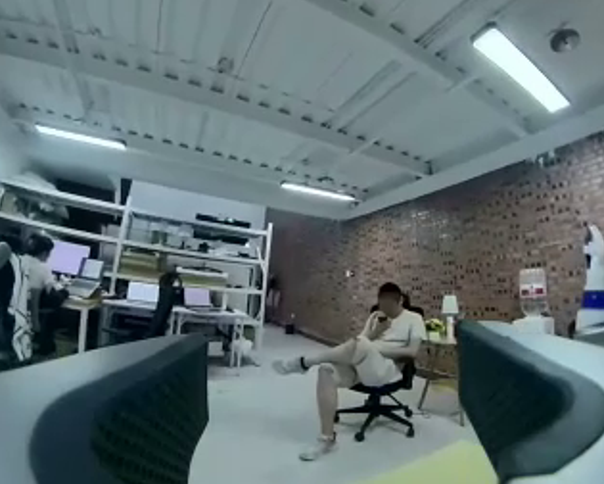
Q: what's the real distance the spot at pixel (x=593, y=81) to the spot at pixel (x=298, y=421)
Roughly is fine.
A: 3.9 m
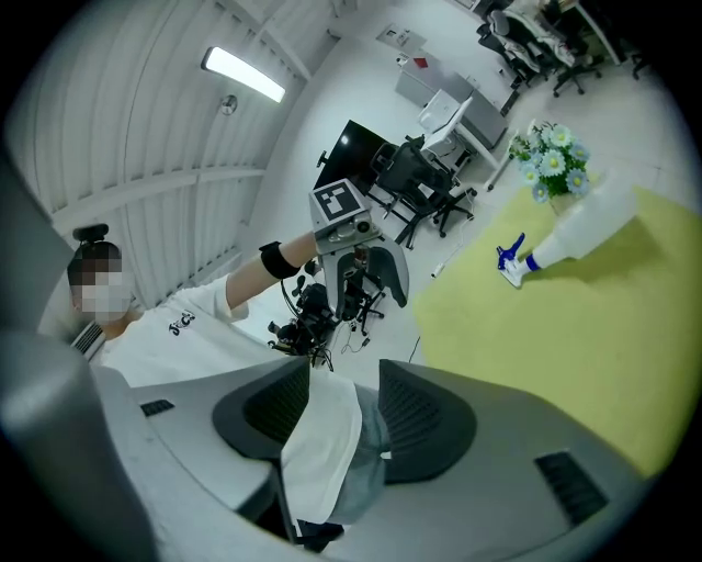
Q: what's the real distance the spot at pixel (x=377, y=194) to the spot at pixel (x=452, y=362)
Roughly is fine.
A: 2.4 m
